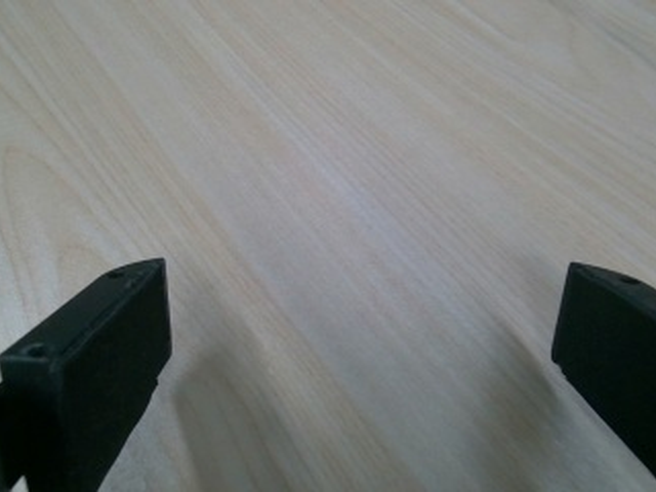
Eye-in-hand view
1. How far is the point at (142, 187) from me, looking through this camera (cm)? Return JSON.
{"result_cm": 12.8}
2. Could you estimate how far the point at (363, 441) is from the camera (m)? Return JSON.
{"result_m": 0.098}
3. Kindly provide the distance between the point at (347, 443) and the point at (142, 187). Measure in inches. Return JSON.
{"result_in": 3.5}
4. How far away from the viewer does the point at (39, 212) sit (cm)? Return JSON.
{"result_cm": 12.4}
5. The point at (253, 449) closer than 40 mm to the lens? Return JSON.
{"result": false}
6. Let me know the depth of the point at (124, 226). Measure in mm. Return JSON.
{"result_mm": 122}
